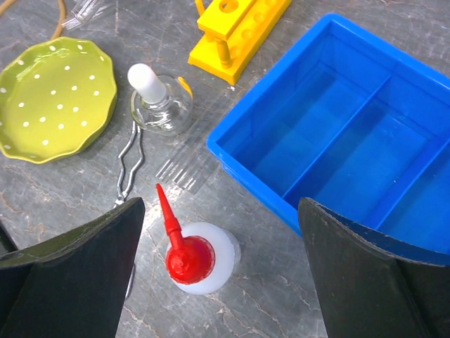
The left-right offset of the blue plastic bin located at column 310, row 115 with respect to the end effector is 0.11 m to the right.
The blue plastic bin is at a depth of 0.35 m.
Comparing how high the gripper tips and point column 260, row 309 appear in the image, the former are higher.
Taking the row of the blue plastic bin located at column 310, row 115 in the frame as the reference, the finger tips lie below it.
